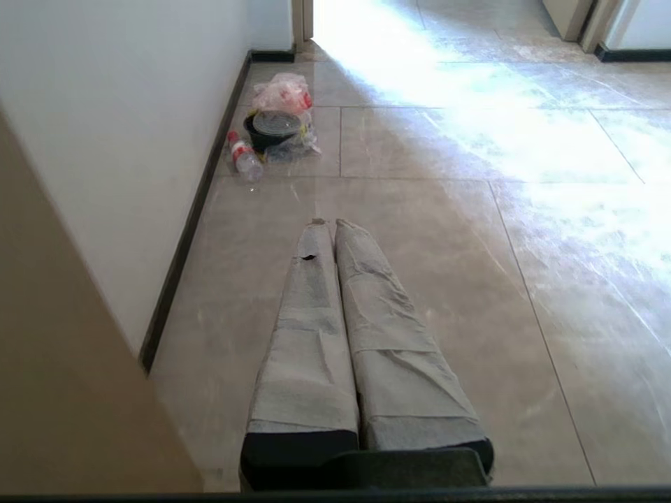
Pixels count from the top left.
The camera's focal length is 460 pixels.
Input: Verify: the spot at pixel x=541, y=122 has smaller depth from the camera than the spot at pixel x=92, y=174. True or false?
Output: false
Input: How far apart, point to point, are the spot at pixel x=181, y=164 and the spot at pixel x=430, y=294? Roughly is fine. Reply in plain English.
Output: It's about 63 centimetres.
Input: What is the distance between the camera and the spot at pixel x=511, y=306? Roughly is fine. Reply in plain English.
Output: About 98 centimetres from the camera.
